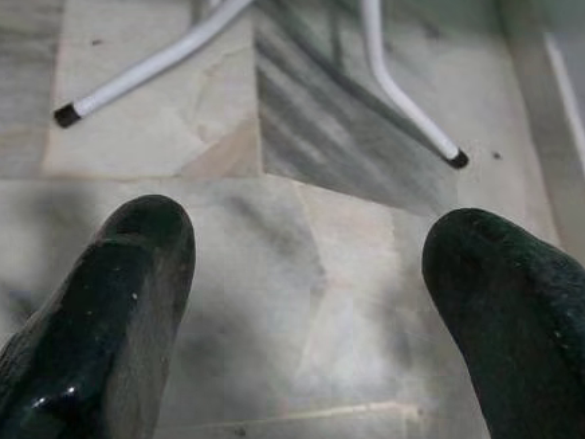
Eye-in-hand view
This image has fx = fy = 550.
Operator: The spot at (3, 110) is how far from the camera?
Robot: Roughly 73.5 cm
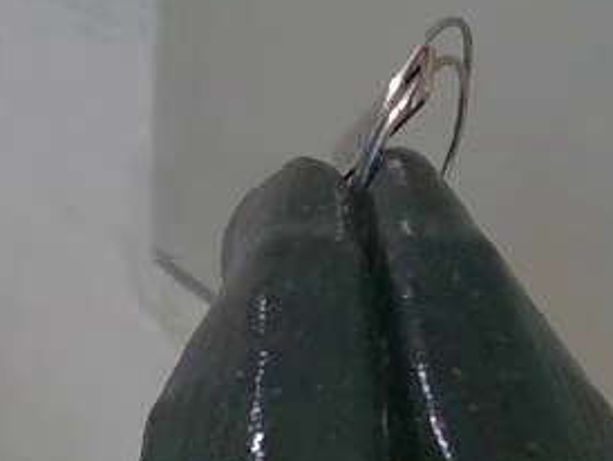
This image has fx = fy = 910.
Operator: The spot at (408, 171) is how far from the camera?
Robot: Roughly 8.9 cm
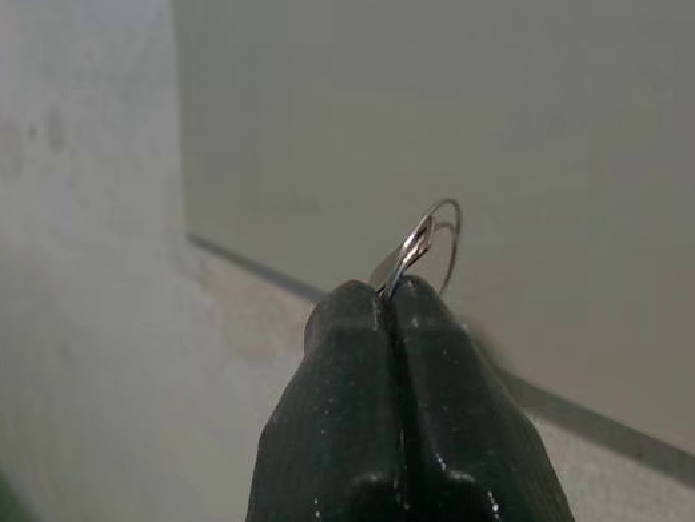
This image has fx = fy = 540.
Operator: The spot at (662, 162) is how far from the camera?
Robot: Roughly 12.2 cm
